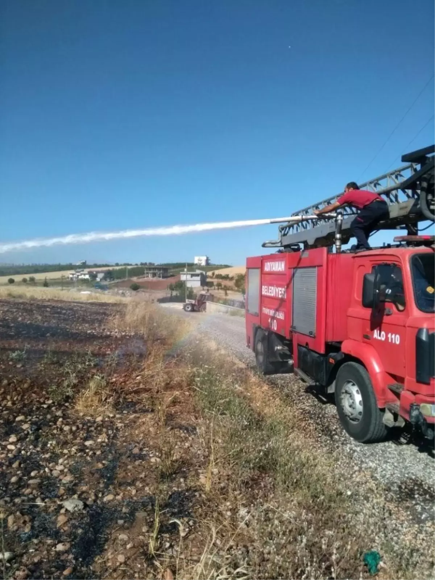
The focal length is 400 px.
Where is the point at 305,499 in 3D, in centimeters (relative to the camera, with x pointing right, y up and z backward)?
(77, -183, -352)

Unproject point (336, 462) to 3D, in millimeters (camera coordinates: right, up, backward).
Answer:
(1378, -1984, -4648)

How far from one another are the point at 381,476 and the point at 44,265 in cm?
3596

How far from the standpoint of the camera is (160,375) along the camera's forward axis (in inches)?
266

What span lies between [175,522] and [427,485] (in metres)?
2.69

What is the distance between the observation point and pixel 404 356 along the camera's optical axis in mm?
4516

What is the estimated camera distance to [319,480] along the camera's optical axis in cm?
377

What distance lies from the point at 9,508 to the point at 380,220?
626 cm

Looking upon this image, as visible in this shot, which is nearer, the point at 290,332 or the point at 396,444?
the point at 396,444

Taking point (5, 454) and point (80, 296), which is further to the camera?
point (80, 296)

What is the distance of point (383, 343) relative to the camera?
497cm

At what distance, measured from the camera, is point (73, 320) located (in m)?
15.1

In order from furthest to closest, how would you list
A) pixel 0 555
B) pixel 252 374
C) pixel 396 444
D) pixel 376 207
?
1. pixel 252 374
2. pixel 376 207
3. pixel 396 444
4. pixel 0 555

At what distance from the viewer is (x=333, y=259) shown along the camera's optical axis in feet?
20.1

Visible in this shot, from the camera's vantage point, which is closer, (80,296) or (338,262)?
(338,262)

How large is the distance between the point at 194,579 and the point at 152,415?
3137 mm

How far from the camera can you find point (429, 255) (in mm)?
4844

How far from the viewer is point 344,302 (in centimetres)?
594

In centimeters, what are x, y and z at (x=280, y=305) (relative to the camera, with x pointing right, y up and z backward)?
(127, -31, -812)

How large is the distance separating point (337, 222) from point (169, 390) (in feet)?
12.5

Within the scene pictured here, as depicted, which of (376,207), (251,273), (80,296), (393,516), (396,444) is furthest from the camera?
(80,296)

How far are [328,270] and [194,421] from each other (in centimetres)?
297

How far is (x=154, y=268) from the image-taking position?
41312mm
